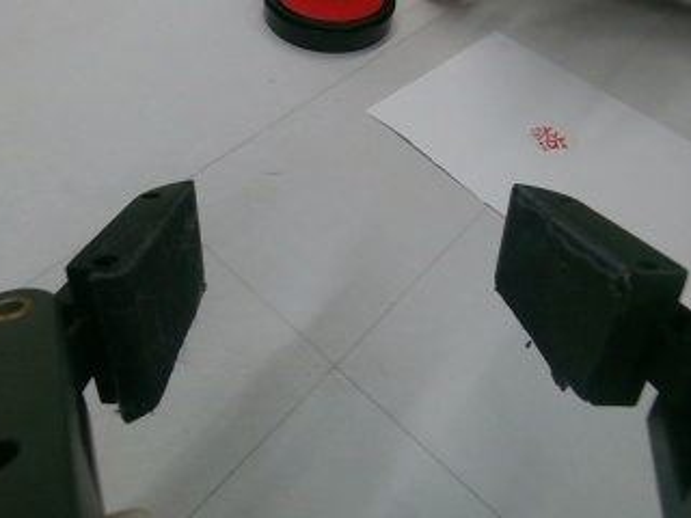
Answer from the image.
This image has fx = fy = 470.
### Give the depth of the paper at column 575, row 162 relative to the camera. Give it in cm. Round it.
Roughly 21 cm.

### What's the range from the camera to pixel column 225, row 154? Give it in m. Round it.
It's roughly 0.19 m from the lens.

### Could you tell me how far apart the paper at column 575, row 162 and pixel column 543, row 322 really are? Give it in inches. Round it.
That's roughly 6 in.

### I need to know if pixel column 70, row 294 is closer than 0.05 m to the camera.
no

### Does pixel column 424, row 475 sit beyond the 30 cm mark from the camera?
no

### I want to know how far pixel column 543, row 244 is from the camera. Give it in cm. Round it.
About 9 cm from the camera.

